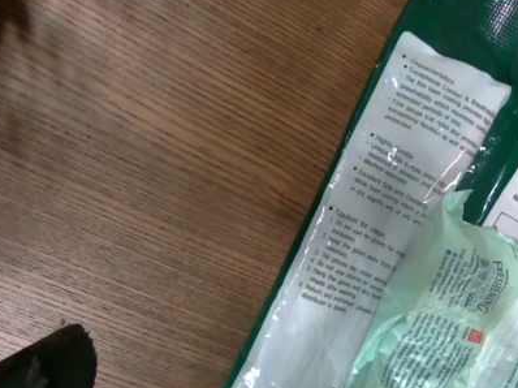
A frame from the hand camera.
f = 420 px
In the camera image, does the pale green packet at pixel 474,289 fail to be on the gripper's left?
Yes

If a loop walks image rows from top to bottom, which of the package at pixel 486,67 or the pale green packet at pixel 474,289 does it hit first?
The package

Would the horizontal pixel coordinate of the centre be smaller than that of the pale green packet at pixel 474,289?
Yes

